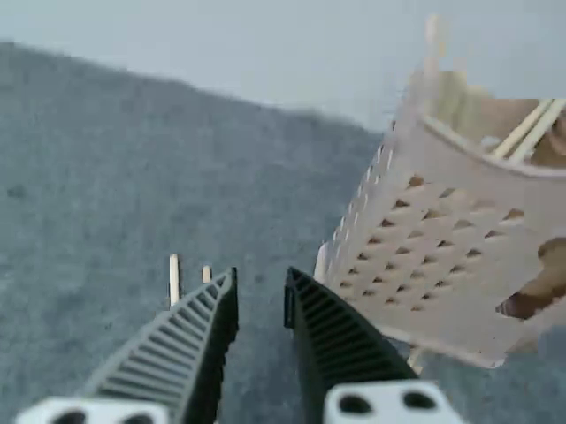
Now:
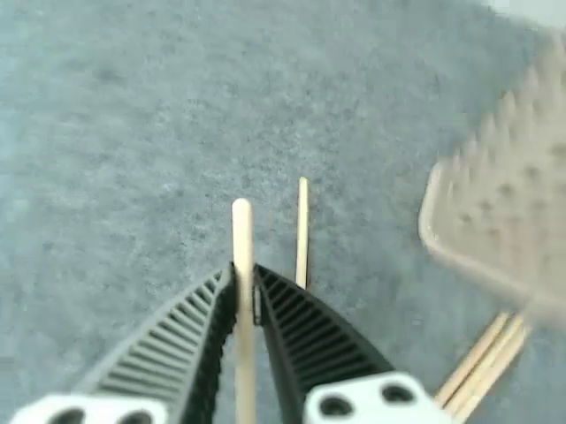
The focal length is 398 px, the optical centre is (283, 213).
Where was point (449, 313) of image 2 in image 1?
hidden
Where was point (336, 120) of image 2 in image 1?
[233, 217]
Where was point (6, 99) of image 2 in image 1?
out of view
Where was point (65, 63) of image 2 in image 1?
out of view
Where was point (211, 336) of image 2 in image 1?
on the gripper
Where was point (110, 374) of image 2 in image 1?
on the gripper
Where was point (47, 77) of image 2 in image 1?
out of view
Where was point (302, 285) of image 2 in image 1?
hidden
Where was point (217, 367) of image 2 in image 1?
on the gripper
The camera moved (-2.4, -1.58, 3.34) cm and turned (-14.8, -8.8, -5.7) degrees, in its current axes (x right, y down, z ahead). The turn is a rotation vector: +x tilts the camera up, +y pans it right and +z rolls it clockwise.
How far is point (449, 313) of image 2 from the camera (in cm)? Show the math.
Match in image 1: hidden, so can't triangulate
Depth by eye ≈ 23.4 cm
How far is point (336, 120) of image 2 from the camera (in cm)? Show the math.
Match in image 1: (233, 217)
Lens distortion: small
Without the rotation = (233, 217) rotated by (14.8, 8.8, 5.7) degrees = (299, 110)
Parallax in x = 299 − 336 = -37 px
Pixels from centre = 299 − 283 = 16 px
Depth = (focal length × move right − pixels from centre × move ahead) ÷ parallax = (398 × (-2.4) − 16 × 3.34) ÷ (-37) = (-955.2 − 53.44) ÷ (-37) = -1008.64 ÷ (-37) = 27.3 cm
